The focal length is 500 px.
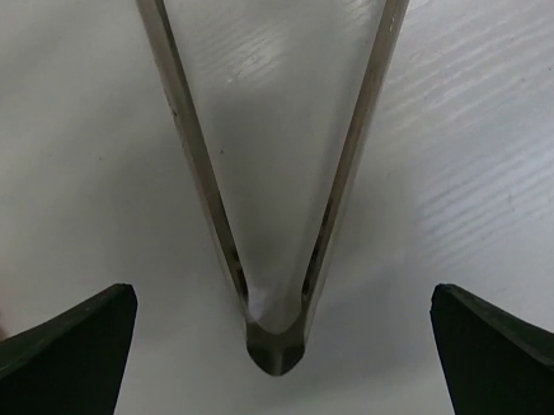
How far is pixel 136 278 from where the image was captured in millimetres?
189

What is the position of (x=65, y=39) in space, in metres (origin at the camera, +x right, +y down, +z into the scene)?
(-0.067, -0.053, 0.161)

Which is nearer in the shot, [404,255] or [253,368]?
[404,255]

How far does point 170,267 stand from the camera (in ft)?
0.613

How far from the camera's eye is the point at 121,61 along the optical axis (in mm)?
162

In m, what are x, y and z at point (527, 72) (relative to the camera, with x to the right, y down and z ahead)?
(0.079, -0.042, 0.155)

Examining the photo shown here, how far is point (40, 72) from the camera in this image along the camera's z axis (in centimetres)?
16.5

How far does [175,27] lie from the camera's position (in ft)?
0.517

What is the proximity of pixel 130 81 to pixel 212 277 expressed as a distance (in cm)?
7.4

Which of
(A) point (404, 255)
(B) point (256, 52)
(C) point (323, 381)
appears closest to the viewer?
(B) point (256, 52)

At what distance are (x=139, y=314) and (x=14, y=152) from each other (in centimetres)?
7.4

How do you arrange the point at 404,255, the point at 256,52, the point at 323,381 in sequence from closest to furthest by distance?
the point at 256,52, the point at 404,255, the point at 323,381

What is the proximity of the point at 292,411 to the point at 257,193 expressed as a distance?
0.319 feet

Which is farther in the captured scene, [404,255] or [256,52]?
[404,255]

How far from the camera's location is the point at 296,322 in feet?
0.626

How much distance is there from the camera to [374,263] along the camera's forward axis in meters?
0.181

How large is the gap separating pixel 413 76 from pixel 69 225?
131 millimetres

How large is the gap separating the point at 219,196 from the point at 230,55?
0.047 metres

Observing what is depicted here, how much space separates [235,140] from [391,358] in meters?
0.105

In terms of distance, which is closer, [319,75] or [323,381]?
[319,75]

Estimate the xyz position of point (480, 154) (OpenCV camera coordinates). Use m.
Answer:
(0.068, -0.018, 0.165)

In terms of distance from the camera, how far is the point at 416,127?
0.163m

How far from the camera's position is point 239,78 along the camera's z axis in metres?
0.162
